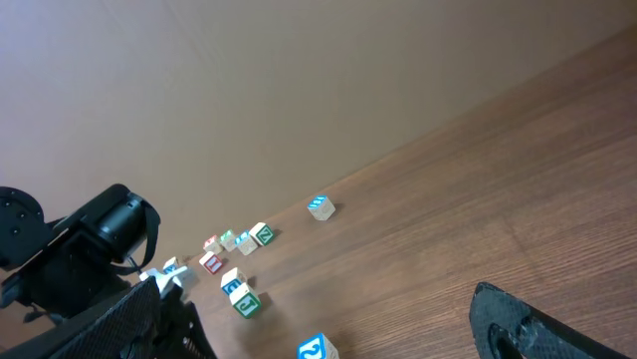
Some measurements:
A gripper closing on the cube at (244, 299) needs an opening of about 4.2cm.
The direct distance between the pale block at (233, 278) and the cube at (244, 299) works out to 6.3cm.
